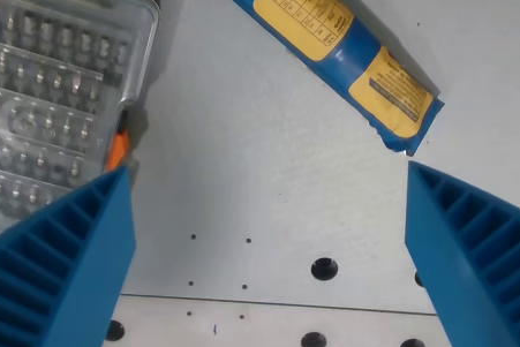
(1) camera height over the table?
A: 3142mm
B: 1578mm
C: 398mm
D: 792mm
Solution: C
